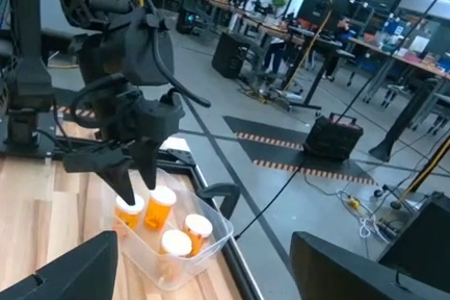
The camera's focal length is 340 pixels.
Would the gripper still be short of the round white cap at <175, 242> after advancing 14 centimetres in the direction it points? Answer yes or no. Yes
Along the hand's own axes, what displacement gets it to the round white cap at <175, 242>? The hand-frame displacement from the fingertips to the round white cap at <175, 242> is 1.3 centimetres to the left, 19.5 centimetres down and 33.8 centimetres forward.
